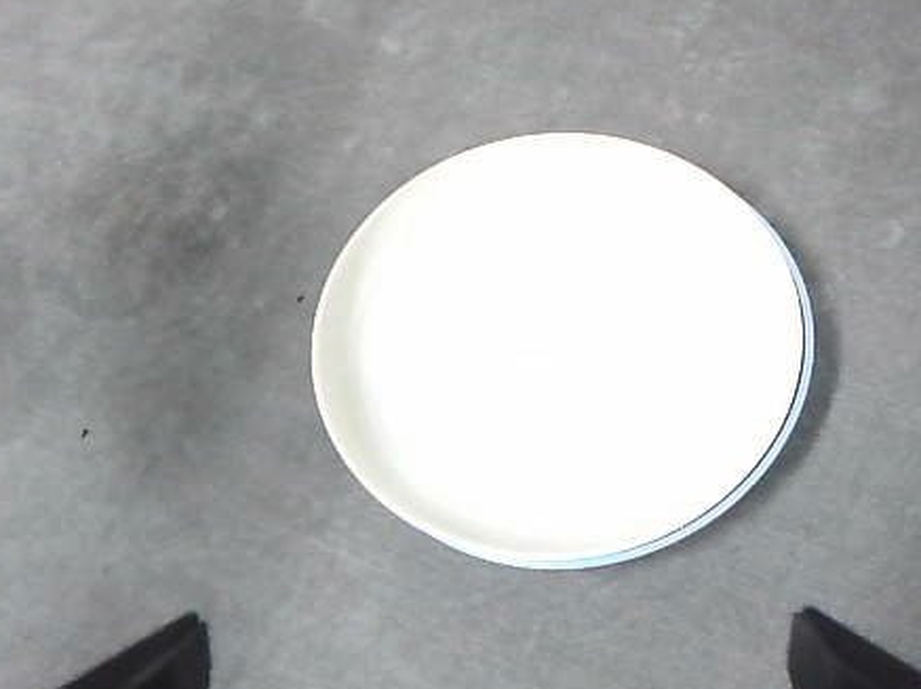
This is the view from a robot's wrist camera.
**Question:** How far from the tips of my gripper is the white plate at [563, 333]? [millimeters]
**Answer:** approximately 309 millimetres

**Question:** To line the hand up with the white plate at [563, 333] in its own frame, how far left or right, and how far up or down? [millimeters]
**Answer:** 29 millimetres to the right, 48 millimetres down

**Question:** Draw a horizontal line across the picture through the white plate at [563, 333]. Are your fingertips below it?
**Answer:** yes

